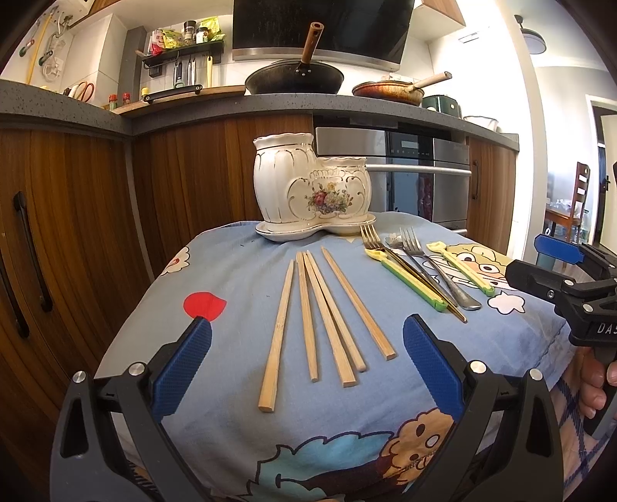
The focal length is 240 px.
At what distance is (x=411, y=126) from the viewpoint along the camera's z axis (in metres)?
0.639

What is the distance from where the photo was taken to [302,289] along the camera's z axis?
20.6cm

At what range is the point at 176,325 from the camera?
15.5cm

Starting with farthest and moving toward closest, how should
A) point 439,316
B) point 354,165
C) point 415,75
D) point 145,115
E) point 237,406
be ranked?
point 415,75
point 145,115
point 354,165
point 439,316
point 237,406

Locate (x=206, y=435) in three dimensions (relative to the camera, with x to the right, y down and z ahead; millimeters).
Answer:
(-47, 86, 80)

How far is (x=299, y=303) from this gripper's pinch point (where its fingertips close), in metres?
0.057

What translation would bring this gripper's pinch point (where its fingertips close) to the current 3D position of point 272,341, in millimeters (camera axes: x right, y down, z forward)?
(-22, 23, 15)

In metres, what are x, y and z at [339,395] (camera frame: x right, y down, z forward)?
(0.017, 0.072, 0.105)

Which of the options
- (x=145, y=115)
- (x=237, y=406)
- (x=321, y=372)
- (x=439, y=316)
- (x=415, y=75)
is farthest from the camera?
(x=415, y=75)

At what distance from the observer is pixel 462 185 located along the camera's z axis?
69.9 cm

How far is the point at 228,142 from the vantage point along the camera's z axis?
492 mm

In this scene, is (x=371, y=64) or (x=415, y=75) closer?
(x=371, y=64)

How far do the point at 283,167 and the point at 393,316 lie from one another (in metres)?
0.219

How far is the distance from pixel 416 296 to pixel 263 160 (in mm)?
243

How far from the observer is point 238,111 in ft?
1.470

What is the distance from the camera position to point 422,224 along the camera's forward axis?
39.2cm

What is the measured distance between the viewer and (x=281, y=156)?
0.283 metres

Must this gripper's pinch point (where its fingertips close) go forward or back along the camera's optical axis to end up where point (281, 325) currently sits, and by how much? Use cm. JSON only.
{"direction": "forward", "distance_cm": 2.8}

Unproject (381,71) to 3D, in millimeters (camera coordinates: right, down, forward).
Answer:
(432, -1029, 1000)

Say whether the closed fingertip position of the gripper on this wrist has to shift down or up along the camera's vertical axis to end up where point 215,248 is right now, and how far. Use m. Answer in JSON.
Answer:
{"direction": "up", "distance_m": 0.041}

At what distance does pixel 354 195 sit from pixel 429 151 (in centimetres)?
50.5

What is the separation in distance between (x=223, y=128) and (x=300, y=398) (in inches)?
21.79

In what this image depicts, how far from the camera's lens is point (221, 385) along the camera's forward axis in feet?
0.365

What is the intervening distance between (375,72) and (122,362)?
4.882 feet

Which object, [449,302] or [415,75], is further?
[415,75]

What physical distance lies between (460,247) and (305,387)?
11.13 inches

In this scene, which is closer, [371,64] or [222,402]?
[222,402]
